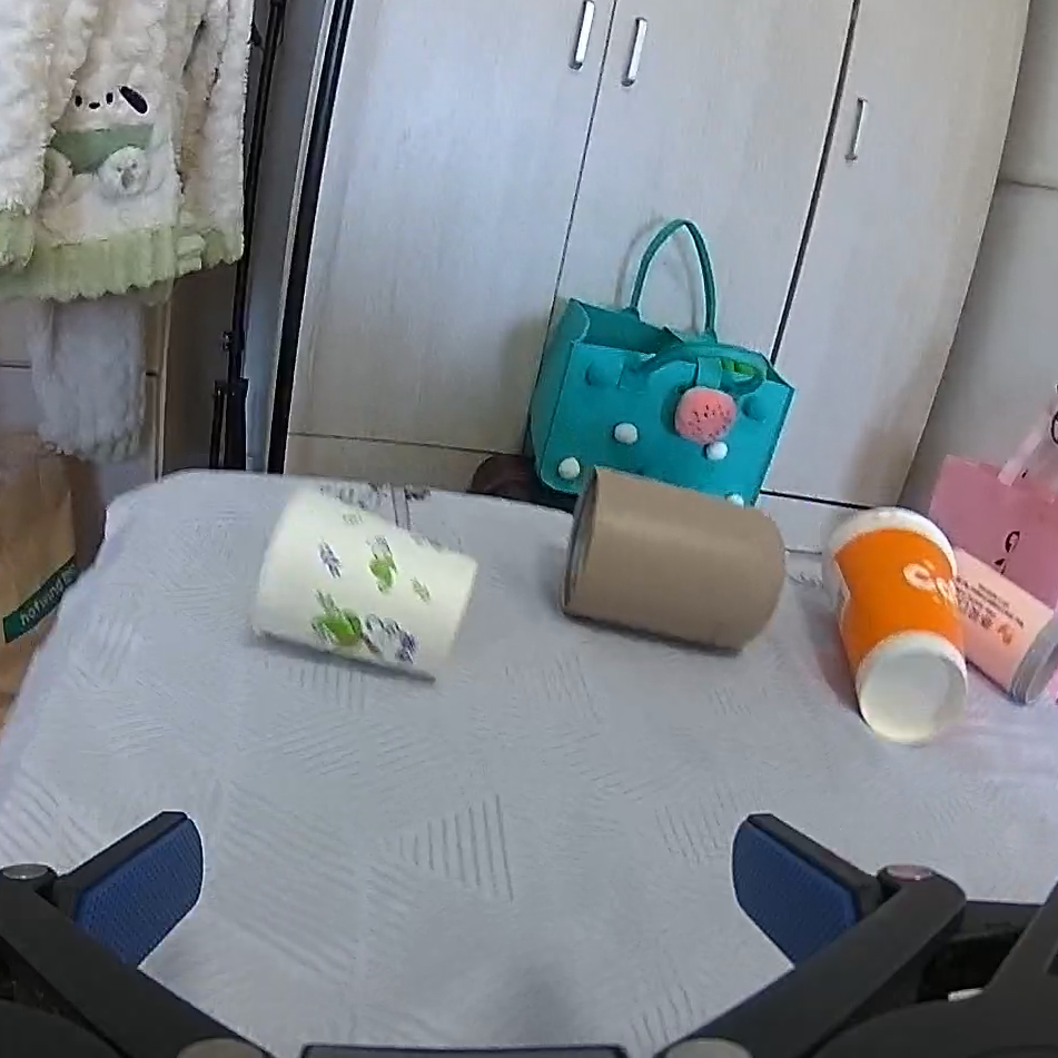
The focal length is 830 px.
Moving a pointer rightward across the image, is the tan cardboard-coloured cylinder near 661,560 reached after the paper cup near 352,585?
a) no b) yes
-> b) yes
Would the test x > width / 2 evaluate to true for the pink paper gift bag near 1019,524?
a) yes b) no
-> a) yes
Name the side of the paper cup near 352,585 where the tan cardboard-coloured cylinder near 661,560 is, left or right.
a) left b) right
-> b) right
